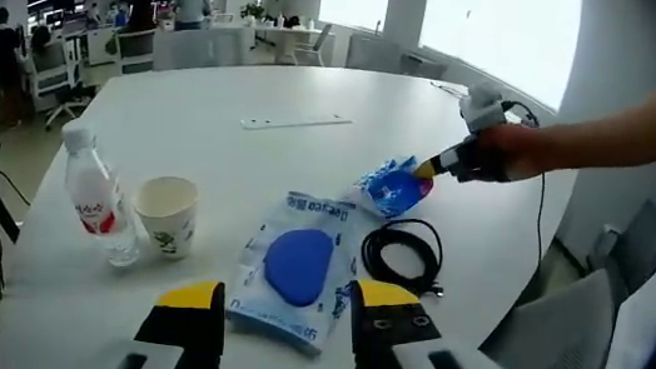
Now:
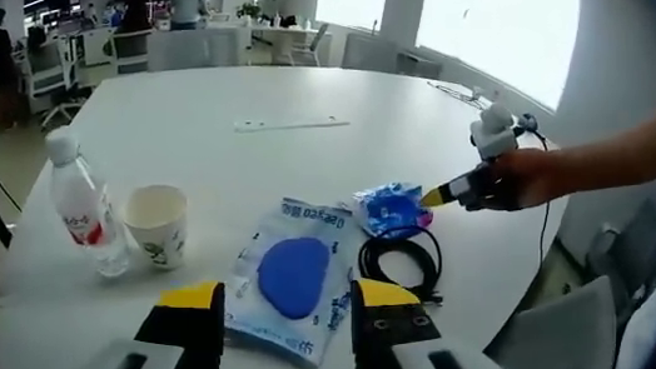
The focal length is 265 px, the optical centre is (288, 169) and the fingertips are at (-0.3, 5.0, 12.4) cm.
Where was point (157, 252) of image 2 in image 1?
[167, 241]
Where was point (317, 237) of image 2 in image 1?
[321, 228]
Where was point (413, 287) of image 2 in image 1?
[415, 278]
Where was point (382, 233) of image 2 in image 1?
[385, 225]
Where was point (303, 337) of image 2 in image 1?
[308, 323]
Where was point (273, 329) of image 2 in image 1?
[279, 315]
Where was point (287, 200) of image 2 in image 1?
[292, 194]
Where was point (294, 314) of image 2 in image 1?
[299, 302]
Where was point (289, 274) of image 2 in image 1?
[295, 264]
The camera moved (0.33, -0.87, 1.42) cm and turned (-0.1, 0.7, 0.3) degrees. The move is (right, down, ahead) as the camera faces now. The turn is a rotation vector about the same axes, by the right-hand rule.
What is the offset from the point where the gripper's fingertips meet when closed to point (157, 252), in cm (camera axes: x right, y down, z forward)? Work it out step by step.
Same point in image 1: (167, 241)
Lens distortion: too large to triangulate
Depth by eye ≈ 24.3 cm
Right of the camera ≈ -13.8 cm
Down from the camera ≈ 8.7 cm
From the fingertips = (right, down, depth) − fingertips = (-13.8, 8.7, 24.3) − (-0.3, 5.0, 12.4) = (-13.5, 3.7, 11.9) cm
If I closed now, would that point be between the fingertips? no
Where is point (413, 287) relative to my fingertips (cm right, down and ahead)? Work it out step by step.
Same point in image 1: (415, 278)
Lens distortion: too large to triangulate
Depth by eye ≈ 27.3 cm
Right of the camera ≈ 15.2 cm
Down from the camera ≈ 14.4 cm
From the fingertips = (right, down, depth) − fingertips = (15.2, 14.4, 27.3) − (-0.3, 5.0, 12.4) = (15.5, 9.4, 14.9) cm
If I closed now, would that point be between the fingertips? no
